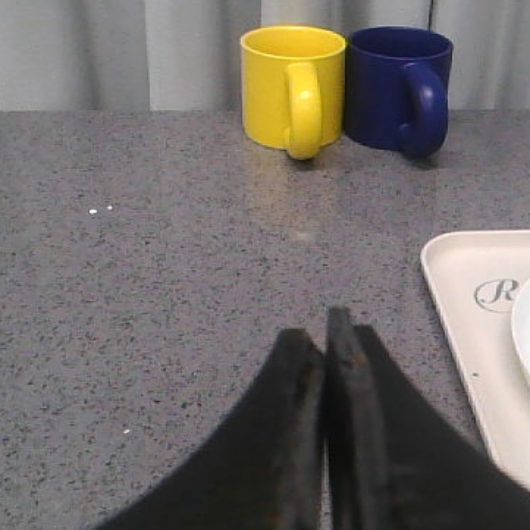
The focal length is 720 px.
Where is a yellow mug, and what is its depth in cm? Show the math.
Position in the image: (289, 63)
Opposite edges: (242, 92), (342, 92)
Size in pixels = 342 − 242 = 100 px
Real size ≈ 8.3 cm
Depth = focal length × real size / size in pixels = 720 × 8.3 / 100 = 59.8 cm
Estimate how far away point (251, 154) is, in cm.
59.2
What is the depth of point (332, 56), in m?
0.57
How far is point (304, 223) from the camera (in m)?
0.50
